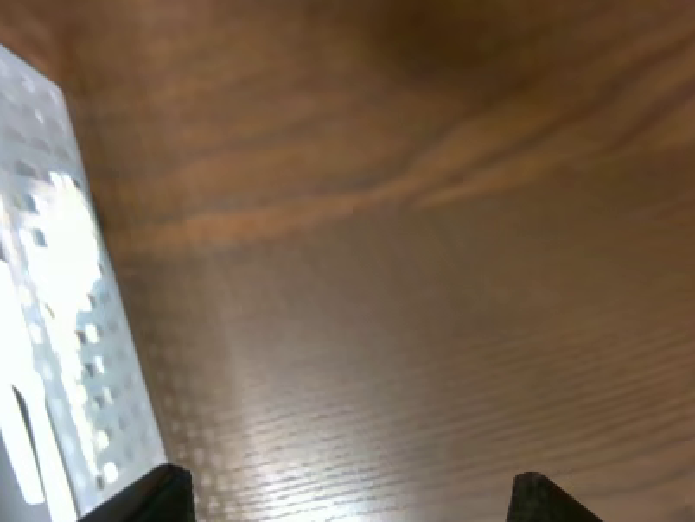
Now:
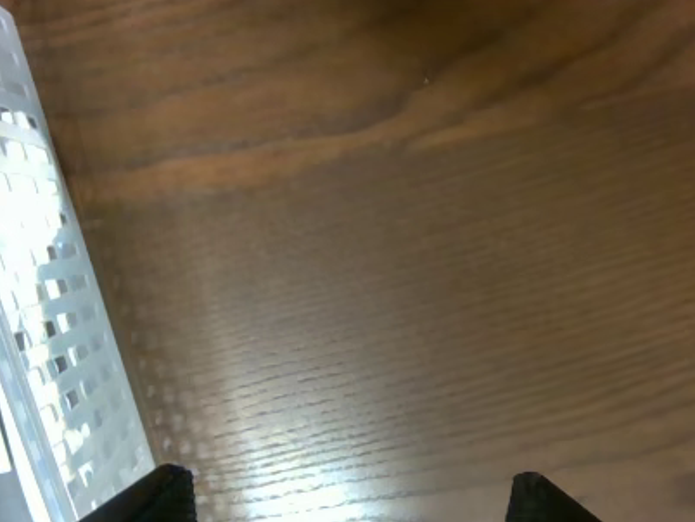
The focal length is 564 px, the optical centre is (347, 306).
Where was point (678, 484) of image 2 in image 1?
[673, 518]
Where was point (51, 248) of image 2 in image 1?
[91, 296]
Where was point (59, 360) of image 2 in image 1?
[98, 399]
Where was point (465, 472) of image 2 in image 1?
[470, 506]
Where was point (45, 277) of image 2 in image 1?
[86, 323]
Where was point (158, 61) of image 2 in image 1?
[189, 127]
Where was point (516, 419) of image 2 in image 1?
[517, 454]
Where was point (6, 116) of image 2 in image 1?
[55, 180]
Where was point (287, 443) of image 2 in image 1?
[302, 476]
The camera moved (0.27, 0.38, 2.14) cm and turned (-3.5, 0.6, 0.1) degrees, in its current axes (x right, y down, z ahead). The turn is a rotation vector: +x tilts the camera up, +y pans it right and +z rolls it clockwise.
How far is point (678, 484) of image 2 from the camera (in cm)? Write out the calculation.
Match in image 1: (673, 518)
Lens distortion: small
Corrected for the turn = (673, 518) rotated by (3.5, -0.6, -0.1) degrees = (659, 478)
Shift in x = 659 - 678 = -19 px
Pixels from centre = 659 - 347 = 312 px
Depth = (focal length * move right - pixels from centre * move ahead) / shift = (564 * 0.27 - 312 * 2.14) / (-19) = (152.28 - 667.68) / (-19) = -515.4 / (-19) = 27.1 cm
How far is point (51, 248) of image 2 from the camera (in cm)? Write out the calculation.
Match in image 1: (91, 296)
Lens distortion: small
Corrected for the turn = (91, 296) rotated by (3.5, -0.6, -0.1) degrees = (83, 262)
Shift in x = 83 - 51 = 32 px
Pixels from centre = 83 - 347 = -264 px
Depth = (focal length * move right - pixels from centre * move ahead) / shift = (564 * 0.27 - (-264) * 2.14) / 32 = (152.28 - (-564.96)) / 32 = 717.24 / 32 = 22.4 cm
